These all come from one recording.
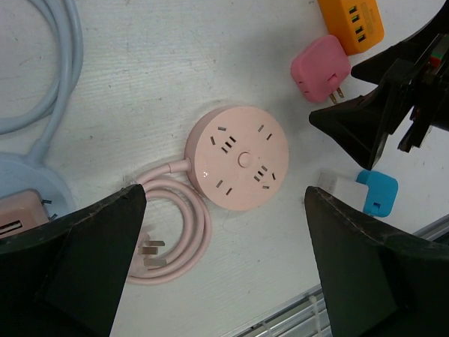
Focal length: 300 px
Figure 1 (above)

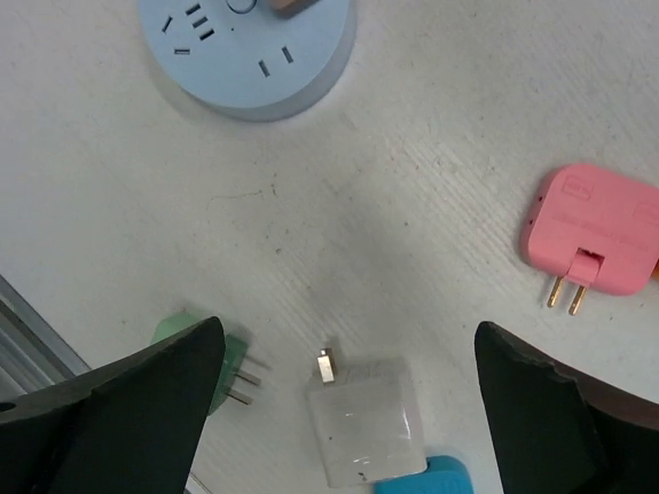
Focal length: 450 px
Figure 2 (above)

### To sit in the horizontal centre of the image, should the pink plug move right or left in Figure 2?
Left.

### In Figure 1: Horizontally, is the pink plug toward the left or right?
Right.

